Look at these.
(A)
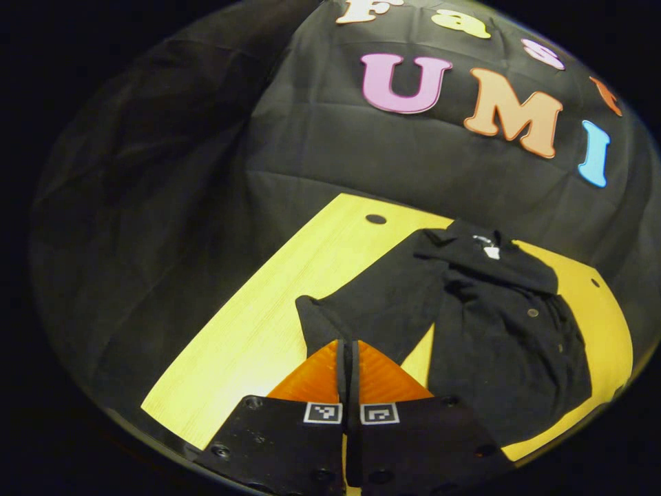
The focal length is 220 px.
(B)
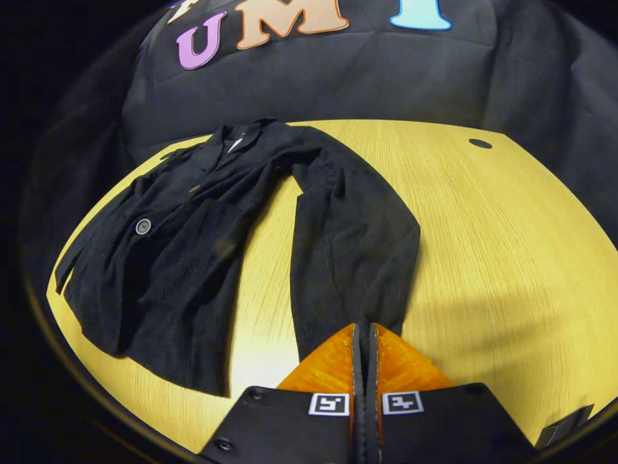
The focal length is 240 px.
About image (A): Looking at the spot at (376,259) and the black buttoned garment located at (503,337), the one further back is the spot at (376,259).
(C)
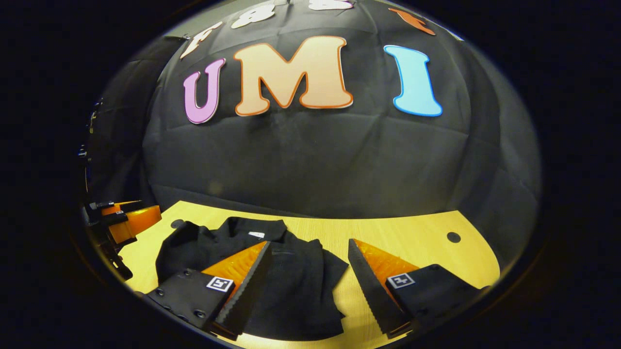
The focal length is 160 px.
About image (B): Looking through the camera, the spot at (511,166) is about 27.6 centimeters away.
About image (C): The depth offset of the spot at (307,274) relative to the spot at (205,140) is -22.6 centimeters.
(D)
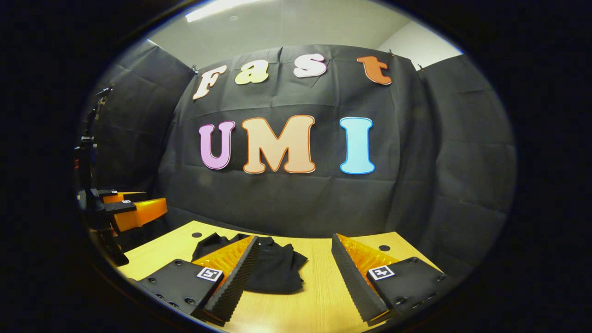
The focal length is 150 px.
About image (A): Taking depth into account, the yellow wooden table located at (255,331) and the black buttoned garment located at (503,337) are 31.4 centimeters apart.
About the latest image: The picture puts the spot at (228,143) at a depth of 72.9 centimeters.
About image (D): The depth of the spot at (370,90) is 61.9 centimeters.
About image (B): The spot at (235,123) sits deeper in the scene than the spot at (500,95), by 34.5 centimeters.
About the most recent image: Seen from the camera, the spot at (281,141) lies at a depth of 68.0 centimeters.
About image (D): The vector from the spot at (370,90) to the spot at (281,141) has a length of 54.3 centimeters.
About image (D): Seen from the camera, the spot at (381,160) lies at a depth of 60.5 centimeters.
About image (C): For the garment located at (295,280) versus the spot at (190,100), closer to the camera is the garment located at (295,280).
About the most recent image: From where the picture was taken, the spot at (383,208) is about 59.5 centimeters away.
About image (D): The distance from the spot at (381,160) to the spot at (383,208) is 24.8 centimeters.
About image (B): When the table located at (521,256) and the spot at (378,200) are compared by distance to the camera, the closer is the table located at (521,256).
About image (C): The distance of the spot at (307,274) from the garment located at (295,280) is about 2.4 centimeters.
